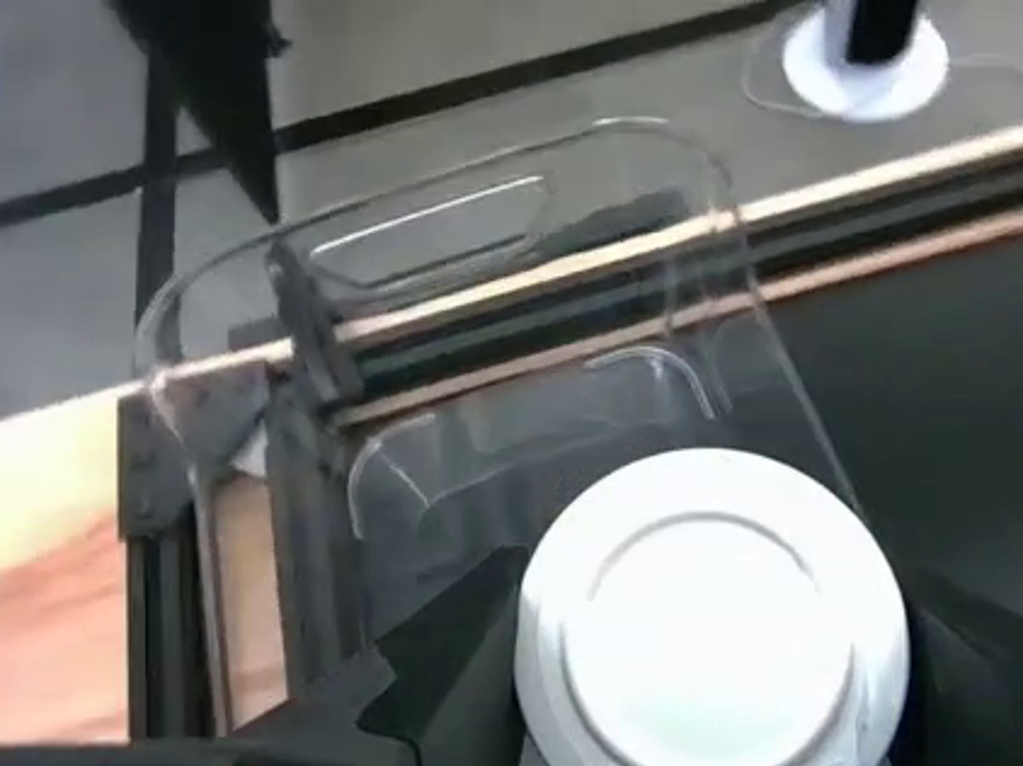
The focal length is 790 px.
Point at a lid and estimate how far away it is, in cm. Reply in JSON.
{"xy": [713, 619], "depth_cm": 8.7}
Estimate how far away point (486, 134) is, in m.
1.472
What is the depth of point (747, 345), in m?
0.316
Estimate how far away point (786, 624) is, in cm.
8.6
